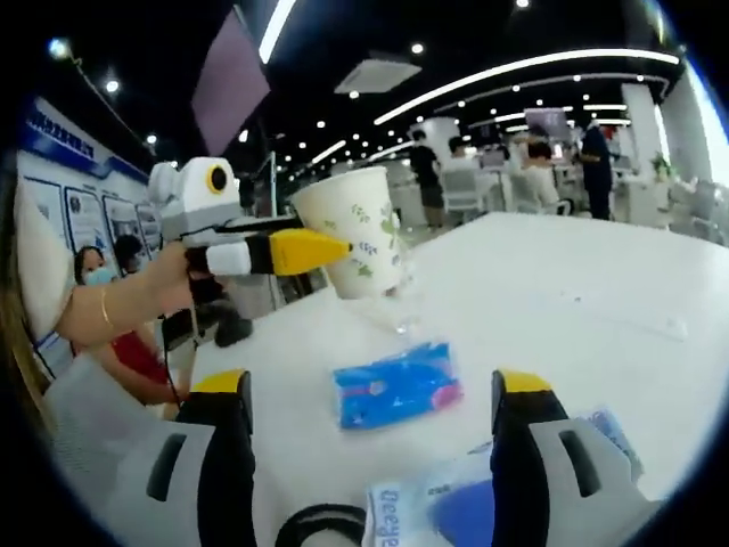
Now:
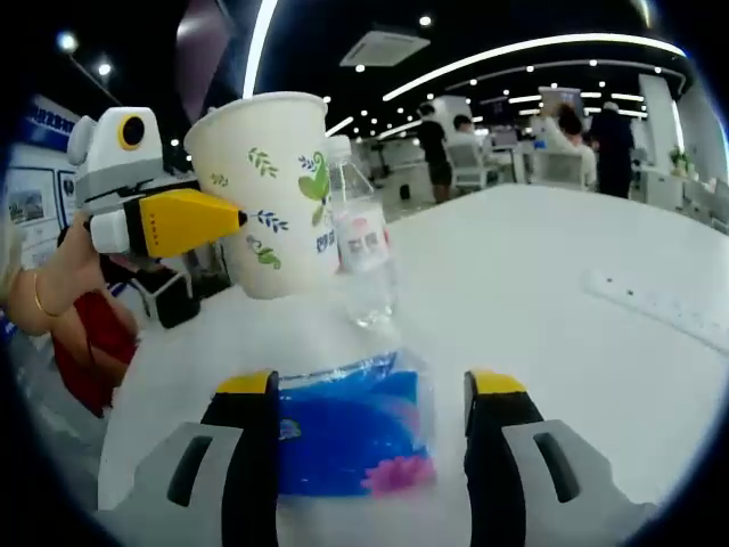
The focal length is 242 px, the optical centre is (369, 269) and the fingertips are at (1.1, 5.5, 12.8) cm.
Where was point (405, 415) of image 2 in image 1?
[444, 366]
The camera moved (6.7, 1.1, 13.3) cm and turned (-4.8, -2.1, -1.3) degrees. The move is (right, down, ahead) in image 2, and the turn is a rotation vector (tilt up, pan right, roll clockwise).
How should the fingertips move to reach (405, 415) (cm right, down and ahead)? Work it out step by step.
Same point in image 1: (444, 366)
Lens distortion: significant, but it mostly cancels in the depth
Without the rotation = (444, 366) rotated by (4.8, 2.1, 1.3) degrees = (449, 346)
Disparity in y = 346 - 415 = -69 px
Pixels from centre = 346 - 269 = 77 px
Depth = (focal length * move down - pixels from centre * move ahead) / disparity = (242 * 1.1 - 77 * 13.3) / (-69) = (266.2 - 1024.1) / (-69) = -757.9 / (-69) = 11.0 cm
Right of the camera: about 1.9 cm
Down from the camera: about 7.7 cm
From the fingertips = (right, down, depth) - fingertips = (1.9, 7.7, 11.0) - (1.1, 5.5, 12.8) = (0.8, 2.2, -1.8) cm
Would closing now pinch that exact spot? no
